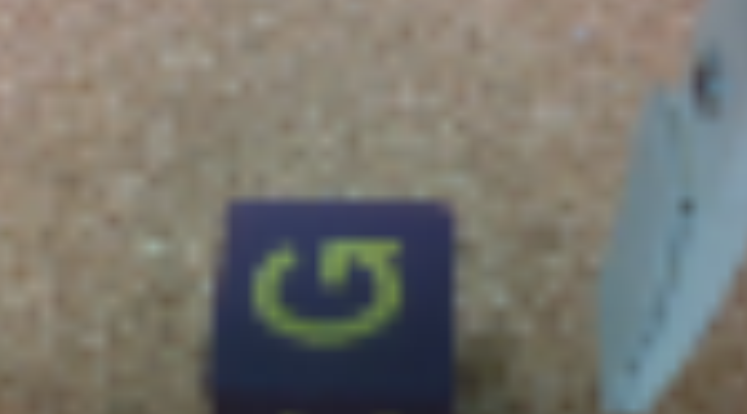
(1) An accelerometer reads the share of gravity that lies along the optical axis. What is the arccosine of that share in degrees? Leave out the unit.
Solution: 41
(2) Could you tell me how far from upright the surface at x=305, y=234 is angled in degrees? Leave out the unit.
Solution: 89
